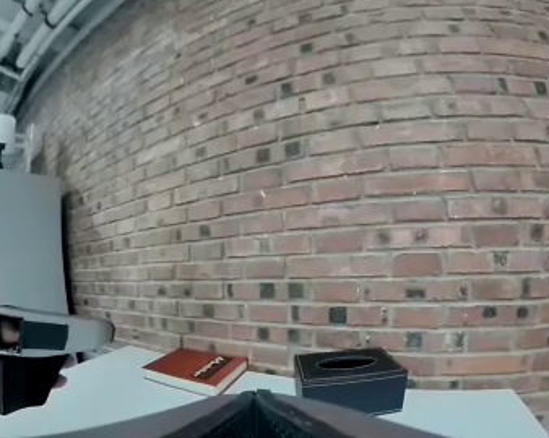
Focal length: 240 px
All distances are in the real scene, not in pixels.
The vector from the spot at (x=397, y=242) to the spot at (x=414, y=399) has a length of 33.9 cm.
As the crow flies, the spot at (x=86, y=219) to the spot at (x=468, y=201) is 130.8 cm.
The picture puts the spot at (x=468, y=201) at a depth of 46.2 cm.
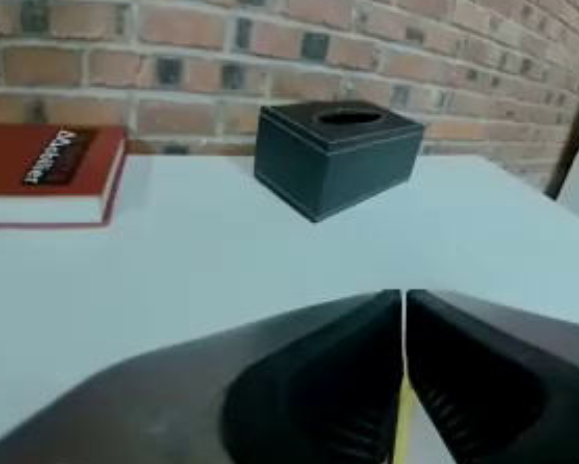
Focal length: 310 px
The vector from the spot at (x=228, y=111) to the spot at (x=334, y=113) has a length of 15.2 cm.
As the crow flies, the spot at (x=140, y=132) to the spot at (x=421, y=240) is 38.4 cm.
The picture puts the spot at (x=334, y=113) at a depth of 38.1 cm.
